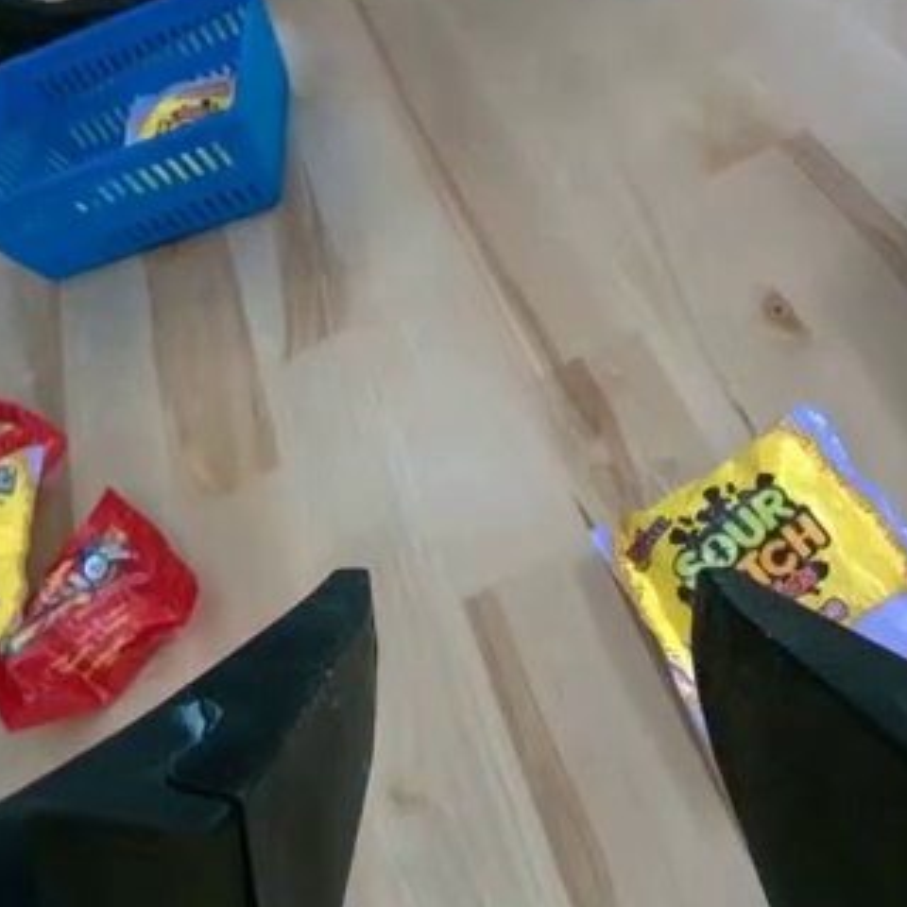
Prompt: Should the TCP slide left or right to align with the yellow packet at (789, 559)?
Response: right

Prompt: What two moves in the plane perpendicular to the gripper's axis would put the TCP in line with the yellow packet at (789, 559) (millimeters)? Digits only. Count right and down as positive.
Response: [68, 48]

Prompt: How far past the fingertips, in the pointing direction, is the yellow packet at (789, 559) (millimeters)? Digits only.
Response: 112

